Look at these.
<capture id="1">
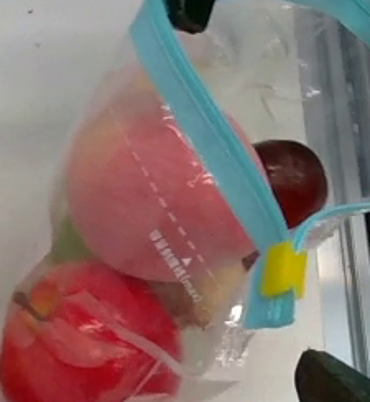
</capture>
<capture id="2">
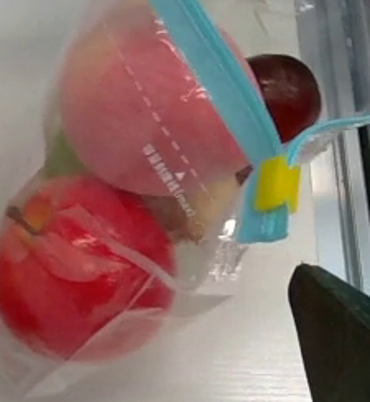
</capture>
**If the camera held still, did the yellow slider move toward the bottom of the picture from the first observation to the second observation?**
no

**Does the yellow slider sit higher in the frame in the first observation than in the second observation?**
no

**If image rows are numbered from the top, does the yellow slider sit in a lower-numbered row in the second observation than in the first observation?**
yes

